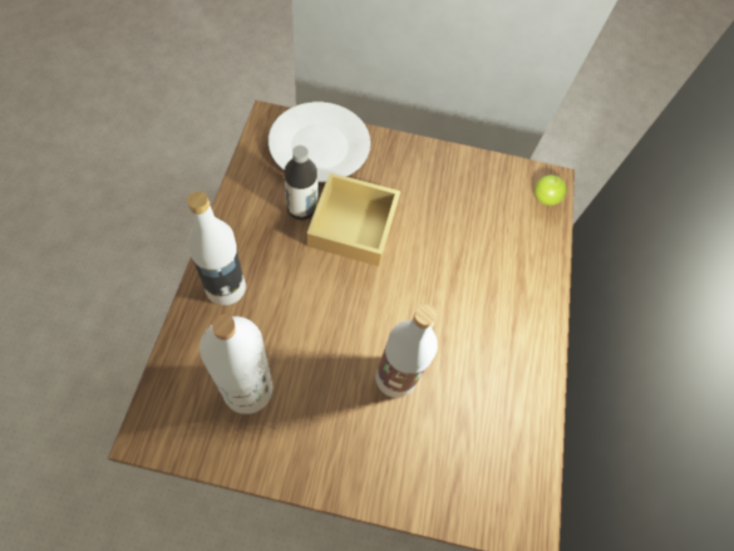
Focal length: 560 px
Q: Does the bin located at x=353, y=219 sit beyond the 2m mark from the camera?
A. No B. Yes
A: A.
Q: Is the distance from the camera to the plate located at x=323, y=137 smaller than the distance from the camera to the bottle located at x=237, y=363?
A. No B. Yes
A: A.
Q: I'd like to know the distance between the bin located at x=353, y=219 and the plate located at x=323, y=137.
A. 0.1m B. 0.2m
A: B.
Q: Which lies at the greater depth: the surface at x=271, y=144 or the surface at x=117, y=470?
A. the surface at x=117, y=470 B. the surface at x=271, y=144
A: A.
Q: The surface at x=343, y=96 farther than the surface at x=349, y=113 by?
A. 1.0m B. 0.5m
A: B.
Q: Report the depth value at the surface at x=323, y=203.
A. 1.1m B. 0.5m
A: A.
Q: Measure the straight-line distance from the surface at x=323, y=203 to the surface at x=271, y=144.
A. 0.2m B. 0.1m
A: A.
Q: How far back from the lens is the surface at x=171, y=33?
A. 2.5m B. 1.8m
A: A.
